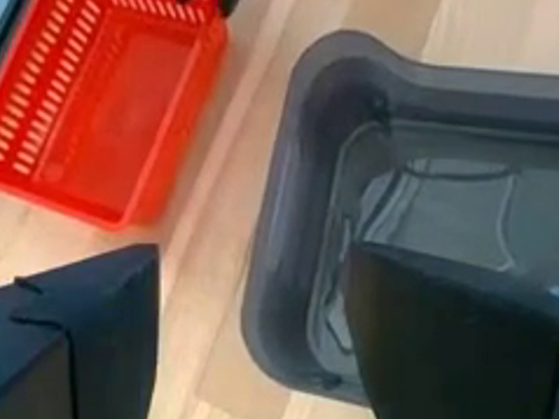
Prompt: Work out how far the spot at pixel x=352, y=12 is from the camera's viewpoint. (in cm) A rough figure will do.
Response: About 44 centimetres.

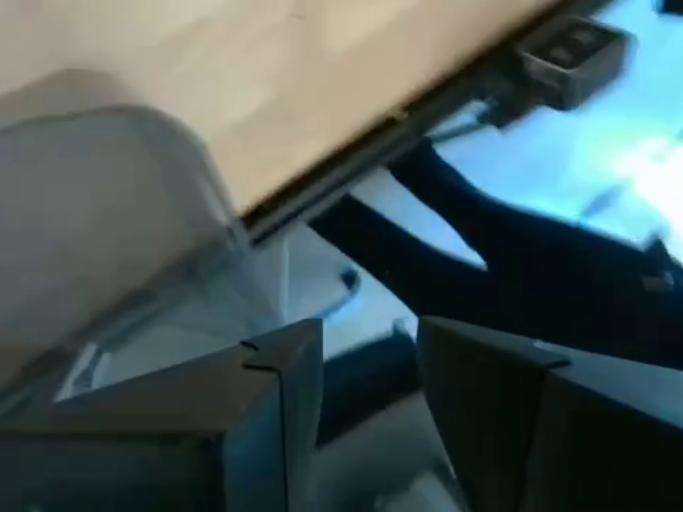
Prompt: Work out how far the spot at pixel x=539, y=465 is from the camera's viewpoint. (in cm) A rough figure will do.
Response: About 7 centimetres.

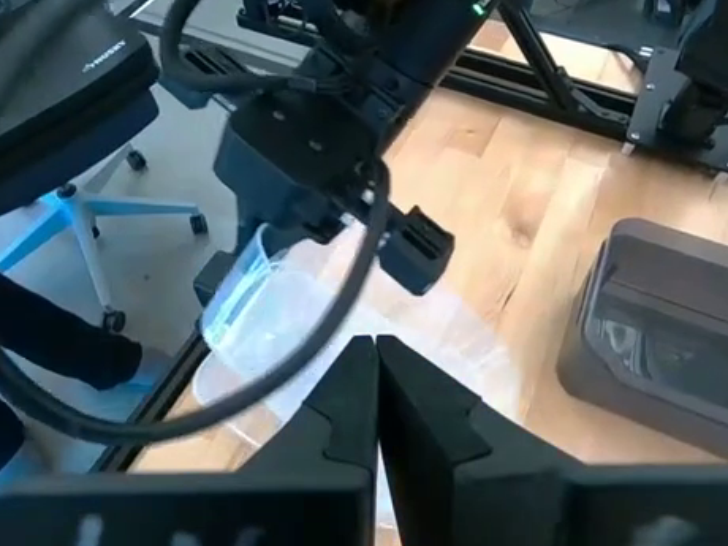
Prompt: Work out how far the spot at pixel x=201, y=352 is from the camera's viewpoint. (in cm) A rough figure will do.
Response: About 49 centimetres.

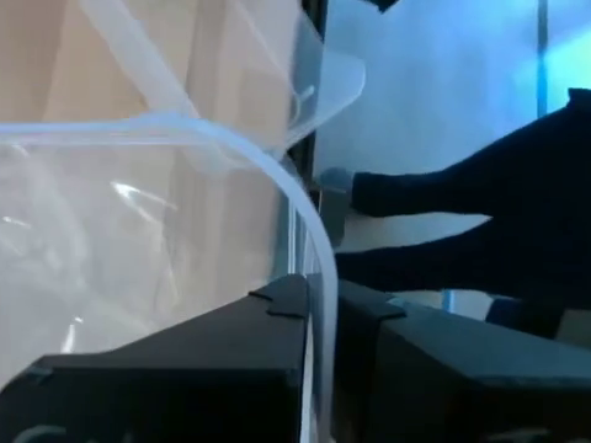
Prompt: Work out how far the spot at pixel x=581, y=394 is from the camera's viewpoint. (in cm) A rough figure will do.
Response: About 4 centimetres.

